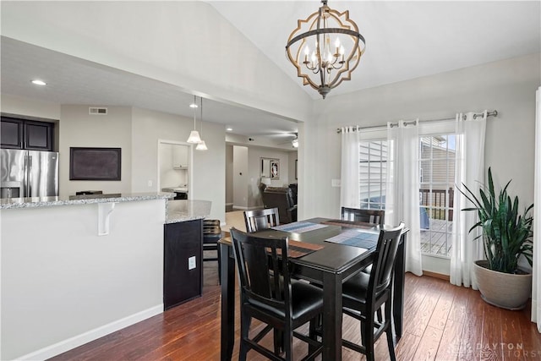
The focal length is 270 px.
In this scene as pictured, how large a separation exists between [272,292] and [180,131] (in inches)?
196

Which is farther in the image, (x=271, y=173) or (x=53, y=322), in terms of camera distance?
(x=271, y=173)

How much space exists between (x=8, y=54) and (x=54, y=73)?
1.99 ft

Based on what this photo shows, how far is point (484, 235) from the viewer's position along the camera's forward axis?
3.01m

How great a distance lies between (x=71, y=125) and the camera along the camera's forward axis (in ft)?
16.1

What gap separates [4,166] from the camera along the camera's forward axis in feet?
14.2

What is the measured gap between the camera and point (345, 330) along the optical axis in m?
2.30

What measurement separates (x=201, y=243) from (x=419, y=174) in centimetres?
300

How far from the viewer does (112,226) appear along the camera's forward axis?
91.4 inches

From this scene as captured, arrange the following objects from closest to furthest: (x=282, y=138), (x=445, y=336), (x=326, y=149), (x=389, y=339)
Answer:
1. (x=389, y=339)
2. (x=445, y=336)
3. (x=326, y=149)
4. (x=282, y=138)

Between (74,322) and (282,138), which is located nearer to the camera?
(74,322)

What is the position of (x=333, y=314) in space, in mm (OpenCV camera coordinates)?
(330, 705, 1402)

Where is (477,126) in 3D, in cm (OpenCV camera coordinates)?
(242, -63, 314)

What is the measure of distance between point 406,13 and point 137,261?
3625mm

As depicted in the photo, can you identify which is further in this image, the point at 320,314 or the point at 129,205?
the point at 129,205

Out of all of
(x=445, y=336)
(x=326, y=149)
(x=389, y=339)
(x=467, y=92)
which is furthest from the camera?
(x=326, y=149)

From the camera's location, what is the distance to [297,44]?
3430 mm

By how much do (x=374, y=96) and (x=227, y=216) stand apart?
5549 mm

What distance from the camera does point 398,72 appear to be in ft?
12.0

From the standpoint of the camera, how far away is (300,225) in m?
2.59

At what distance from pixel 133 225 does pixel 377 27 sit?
3.31 m

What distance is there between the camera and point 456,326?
2.37 meters

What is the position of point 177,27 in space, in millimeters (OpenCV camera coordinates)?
(-951, -1571, 2746)
